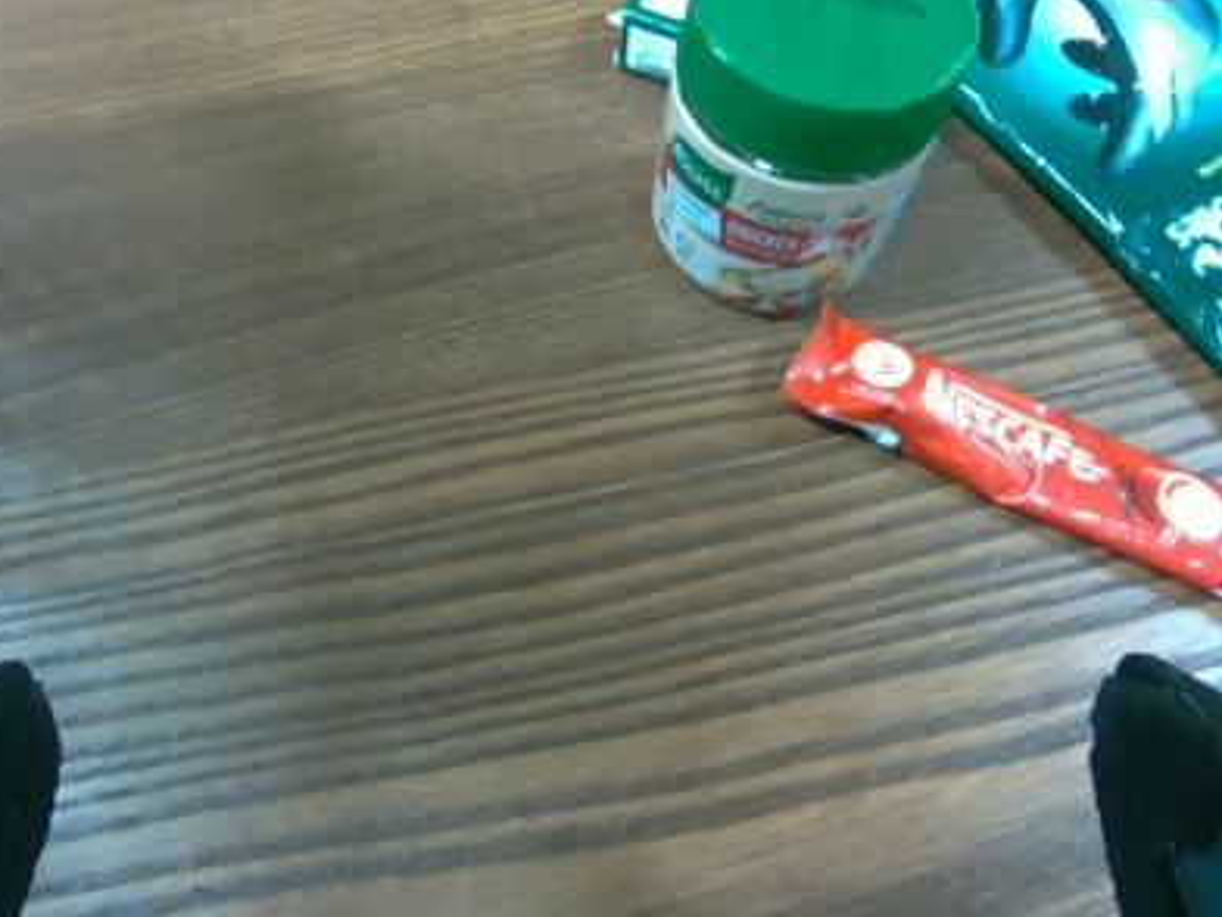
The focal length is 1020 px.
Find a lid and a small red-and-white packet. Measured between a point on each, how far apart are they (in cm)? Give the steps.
Lid: at (830, 32), depth ~ 22.3 cm
Small red-and-white packet: at (1008, 447), depth ~ 25.3 cm
Difference in the image plane ~ 10.7 cm
Depth difference = 25.3 - 22.3 = 3.0 cm
Distance = sqrt(difference in the image plane**2 + depth difference**2) = sqrt(10.7**2 + 3.0**2) = 11.1 cm
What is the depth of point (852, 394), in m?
0.26
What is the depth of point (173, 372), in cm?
27.0
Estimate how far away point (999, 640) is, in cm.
24.0
